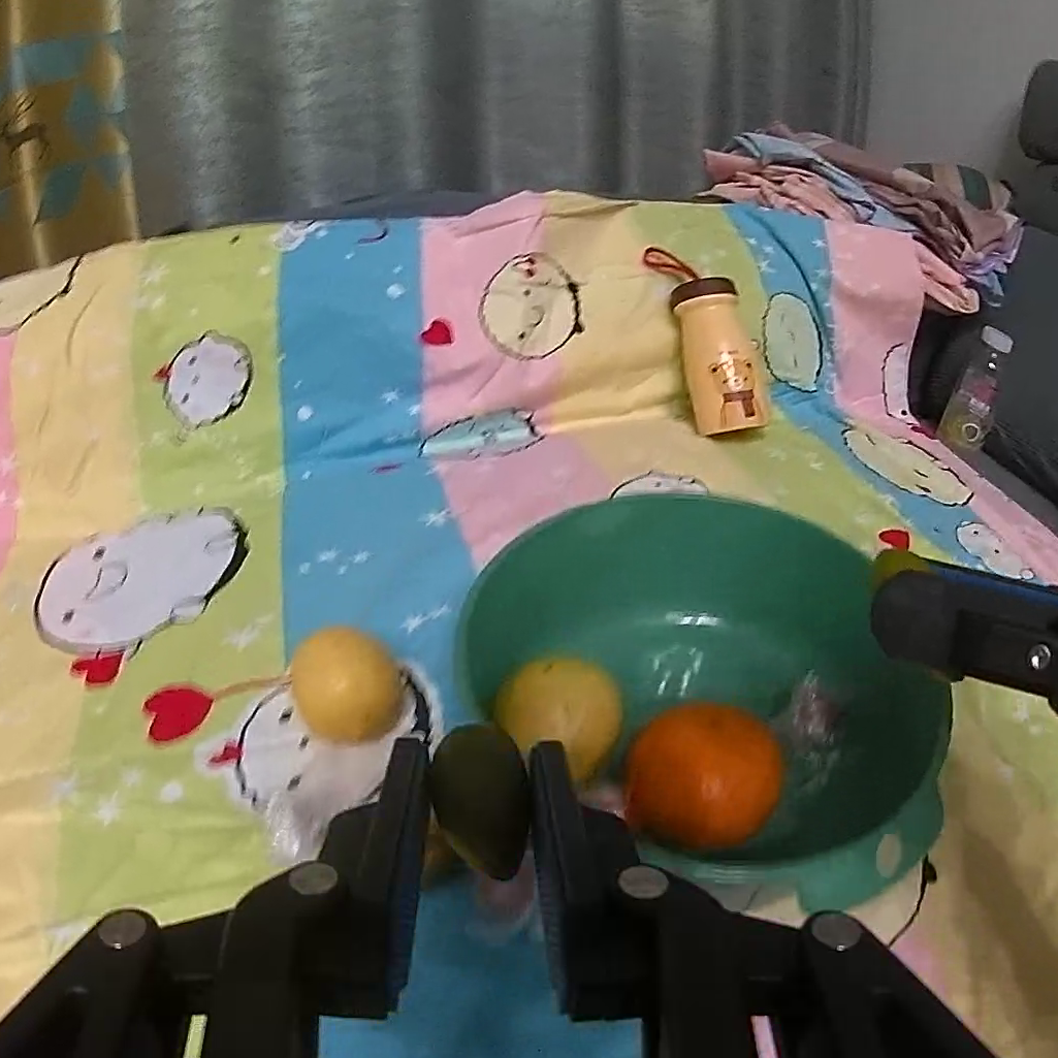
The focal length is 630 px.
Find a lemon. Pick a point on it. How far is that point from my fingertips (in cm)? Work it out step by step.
Where the fingertips would meet: at (486, 765), depth ≈ 13.1 cm
Lemon: at (567, 701), depth ≈ 25.1 cm
Ahead = object depth − fingertip depth = 25.1 − 13.1 = 12.0 cm
Right of the fingertips ≈ 3.2 cm
Down from the fingertips ≈ 0.6 cm
Total distance = √(ahead² + right² + down²) = √(12.0² + 3.2² + 0.6²) = 12.4 cm
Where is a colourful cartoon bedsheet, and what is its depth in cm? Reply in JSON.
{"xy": [149, 463], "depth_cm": 46.8}
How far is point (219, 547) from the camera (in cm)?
41.7
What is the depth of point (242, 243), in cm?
45.3
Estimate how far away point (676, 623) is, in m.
0.34
